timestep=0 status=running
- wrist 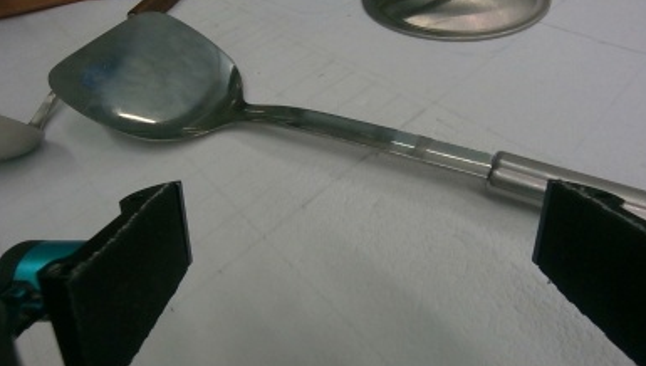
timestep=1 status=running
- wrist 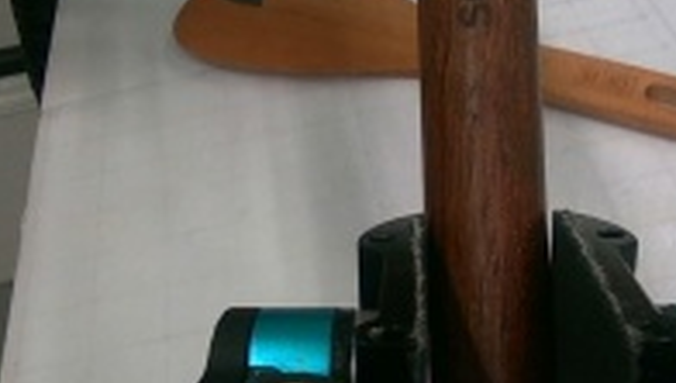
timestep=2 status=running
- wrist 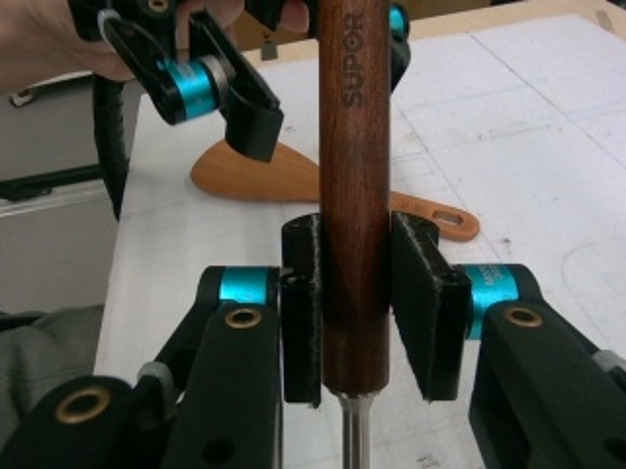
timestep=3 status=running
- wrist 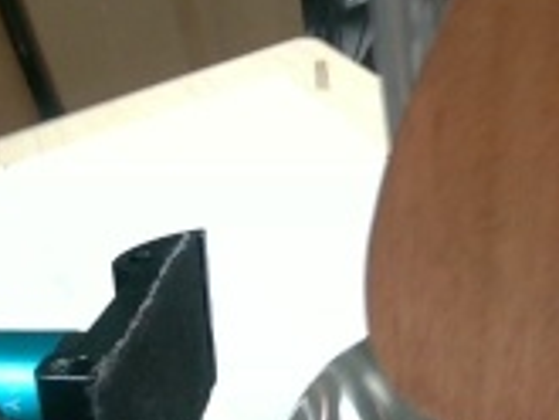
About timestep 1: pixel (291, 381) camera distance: 71 mm.
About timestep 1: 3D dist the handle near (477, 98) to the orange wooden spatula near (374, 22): 221 mm.
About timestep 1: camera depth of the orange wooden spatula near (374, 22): 303 mm.
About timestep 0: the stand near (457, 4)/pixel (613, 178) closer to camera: Pixel (613, 178).
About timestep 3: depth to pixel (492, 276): 130 mm.
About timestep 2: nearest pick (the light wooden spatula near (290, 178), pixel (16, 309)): The light wooden spatula near (290, 178).
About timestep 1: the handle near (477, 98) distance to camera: 90 mm.
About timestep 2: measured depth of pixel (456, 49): 454 mm.
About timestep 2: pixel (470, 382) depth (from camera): 212 mm.
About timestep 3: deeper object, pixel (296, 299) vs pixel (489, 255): Pixel (296, 299).
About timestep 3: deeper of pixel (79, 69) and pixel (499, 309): Pixel (79, 69).
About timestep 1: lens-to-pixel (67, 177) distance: 284 mm.
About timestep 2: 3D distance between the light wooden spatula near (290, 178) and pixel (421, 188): 98 mm.
